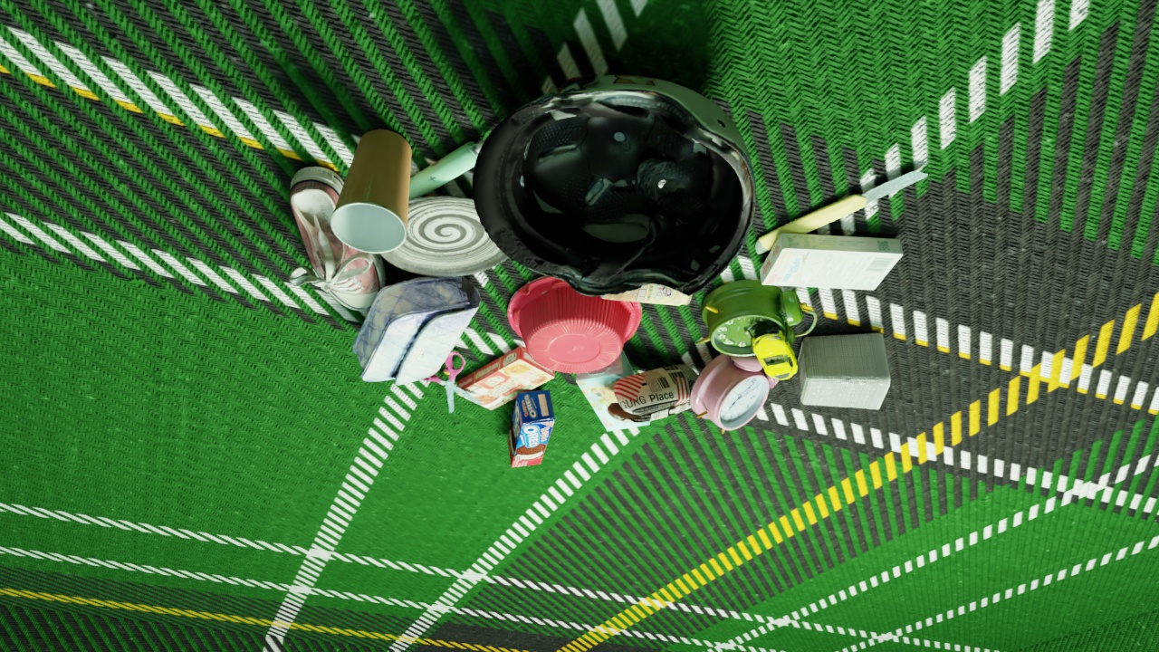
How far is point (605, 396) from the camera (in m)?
1.283
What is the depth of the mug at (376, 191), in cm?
89.4
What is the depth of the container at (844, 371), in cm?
122.4
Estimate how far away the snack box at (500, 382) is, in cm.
130.9
